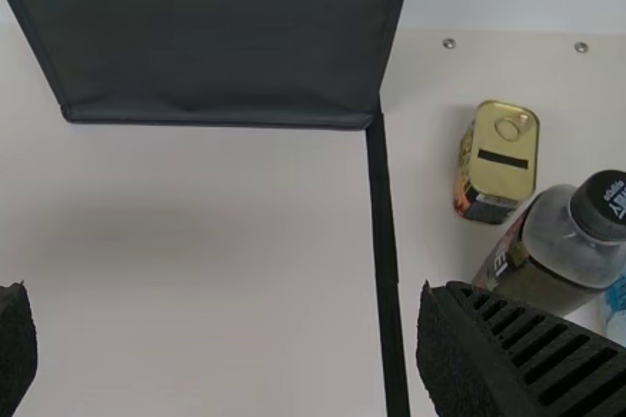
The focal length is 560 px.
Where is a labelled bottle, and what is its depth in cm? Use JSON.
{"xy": [562, 253], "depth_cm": 34.2}
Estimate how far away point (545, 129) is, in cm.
54.1
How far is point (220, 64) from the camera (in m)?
0.470
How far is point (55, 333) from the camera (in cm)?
44.9
